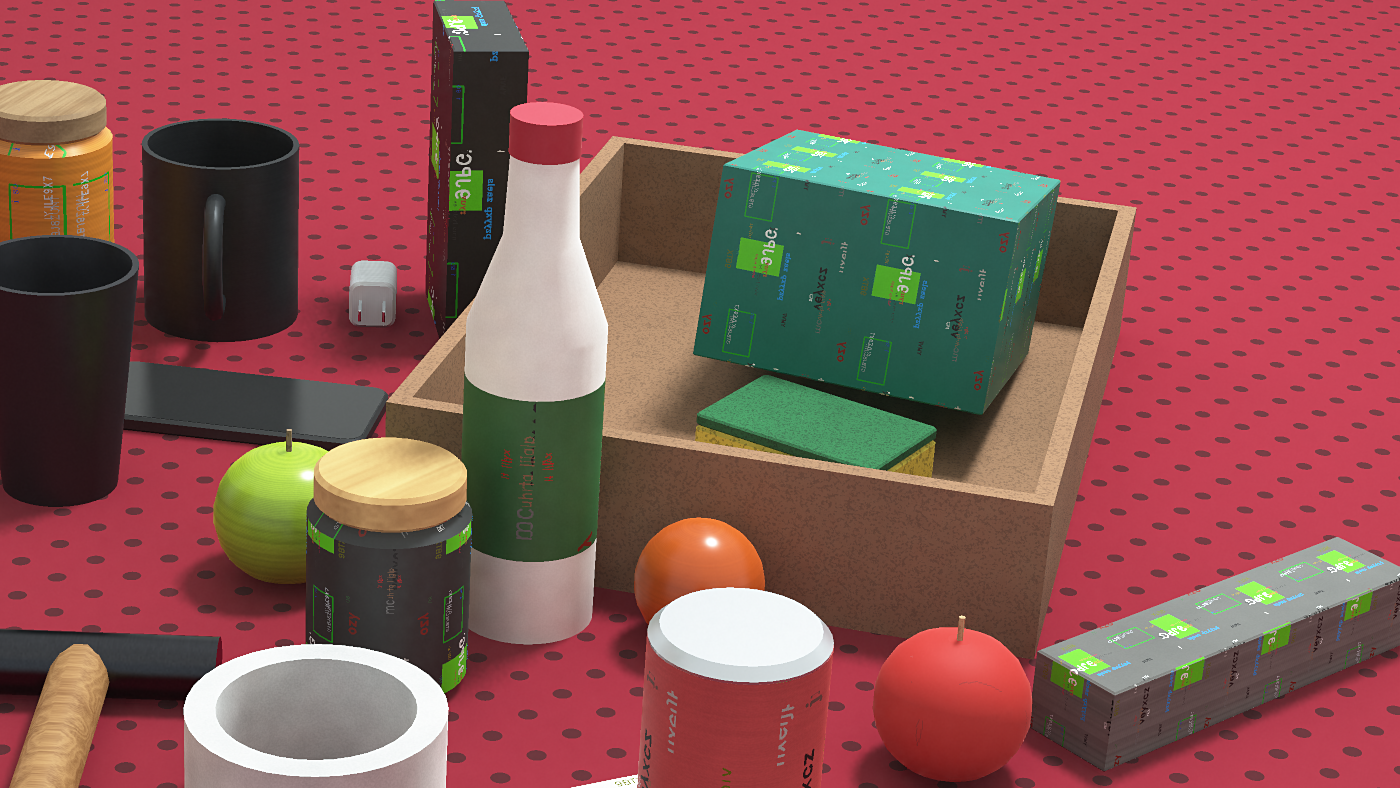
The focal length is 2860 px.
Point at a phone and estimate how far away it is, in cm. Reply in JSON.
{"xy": [248, 406], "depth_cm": 142.8}
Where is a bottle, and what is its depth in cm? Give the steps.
Location: (535, 397)
Endpoints: (523, 643), (546, 102)
Apparent size = √((546 - 523)² + (643 - 102)²) = 541 px
Real size ≈ 23.6 cm
Distance = focal length × real size / apparent size = 2860 × 23.6 / 541 = 124.8 cm
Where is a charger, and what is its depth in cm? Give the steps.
Location: (373, 294)
Endpoints: (373, 261), (373, 326)
Apparent size = 326 - 261 = 65 px
Real size ≈ 3.7 cm
Distance = focal length × real size / apparent size = 2860 × 3.7 / 65 = 162.8 cm
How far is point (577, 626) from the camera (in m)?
1.249
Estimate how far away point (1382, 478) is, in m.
1.456
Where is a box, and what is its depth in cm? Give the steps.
Location: (1215, 652)
Endpoints: (1193, 592), (1239, 712)
Apparent size = √((1239 - 1193)² + (712 - 592)²) = 129 px
Real size ≈ 5.6 cm
Distance = focal length × real size / apparent size = 2860 × 5.6 / 129 = 124.2 cm
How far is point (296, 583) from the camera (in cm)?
126.4
